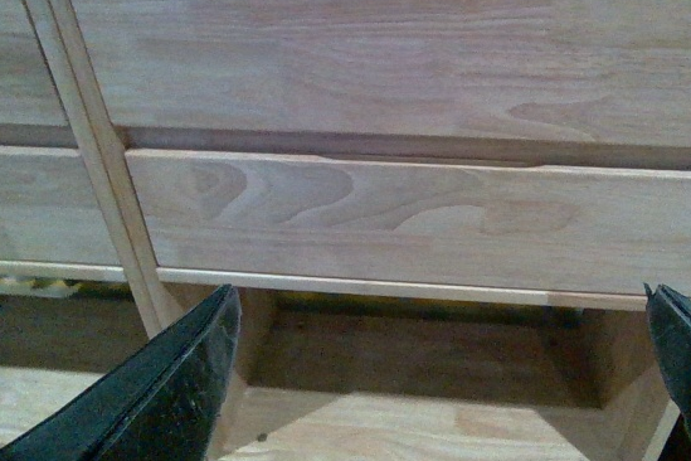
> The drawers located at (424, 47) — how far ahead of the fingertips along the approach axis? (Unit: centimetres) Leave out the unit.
30.0
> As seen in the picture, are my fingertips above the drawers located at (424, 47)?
no
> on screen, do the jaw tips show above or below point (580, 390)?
above
